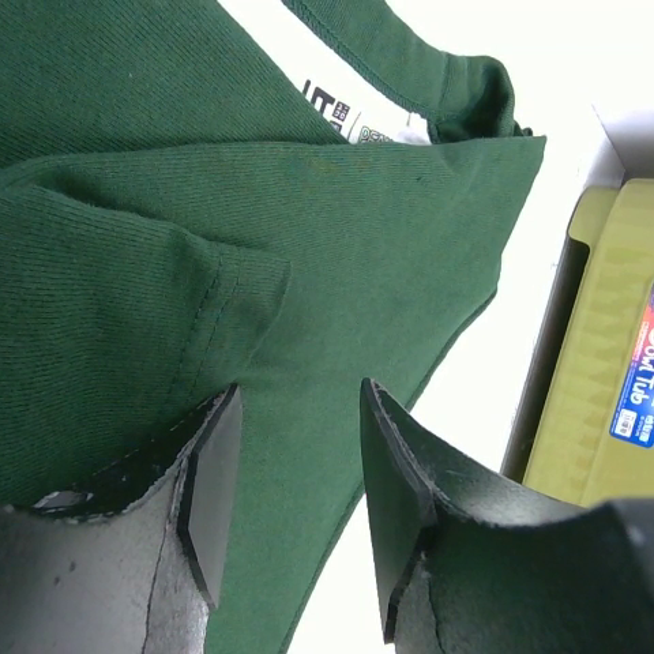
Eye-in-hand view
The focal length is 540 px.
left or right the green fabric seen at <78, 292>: left
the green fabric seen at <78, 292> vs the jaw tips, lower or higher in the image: higher
